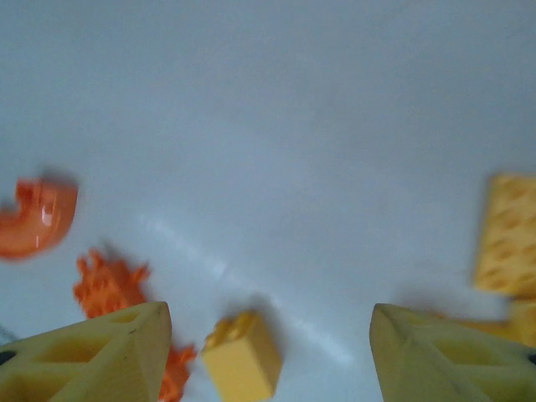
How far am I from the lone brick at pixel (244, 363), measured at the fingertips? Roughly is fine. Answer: Something like 0.11 meters.
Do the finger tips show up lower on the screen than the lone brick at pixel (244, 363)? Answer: No.
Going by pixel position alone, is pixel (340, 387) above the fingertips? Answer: No.
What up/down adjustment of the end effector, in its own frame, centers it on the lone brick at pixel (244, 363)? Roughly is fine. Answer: Shift 0.09 meters down.
